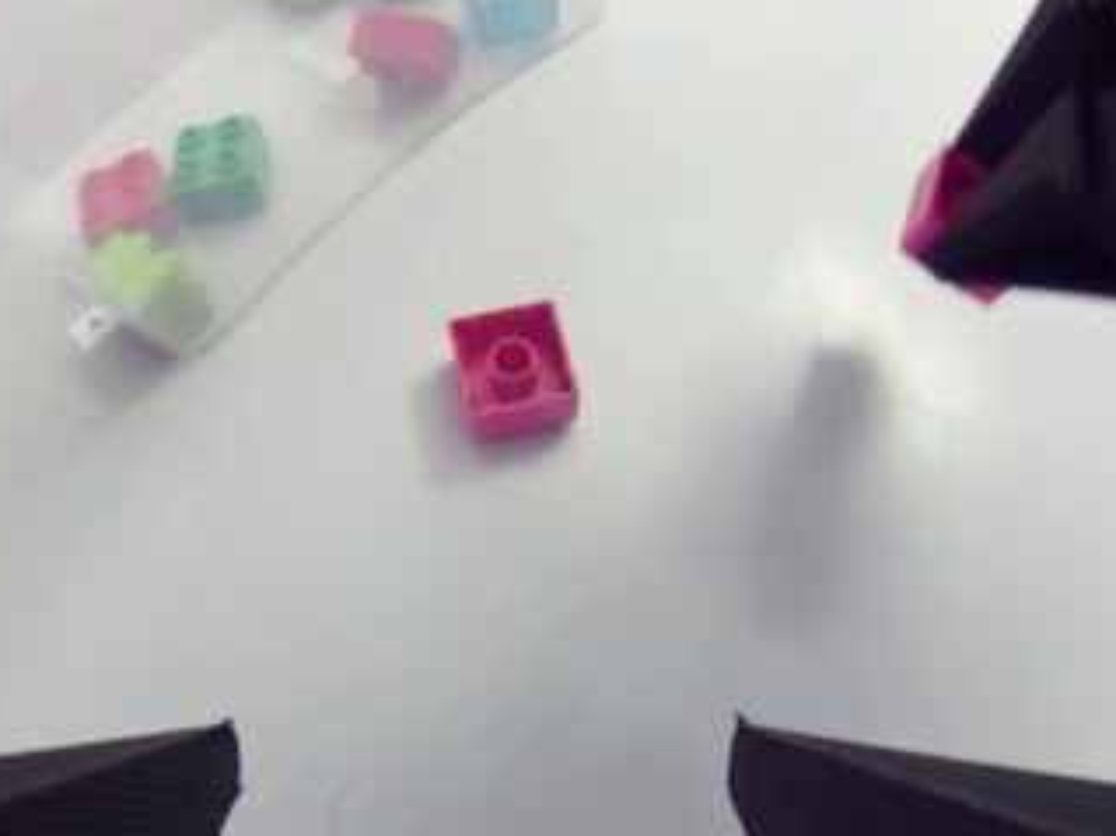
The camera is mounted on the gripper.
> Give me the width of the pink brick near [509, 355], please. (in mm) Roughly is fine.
32 millimeters
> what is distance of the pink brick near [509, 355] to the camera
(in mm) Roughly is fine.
223 millimeters
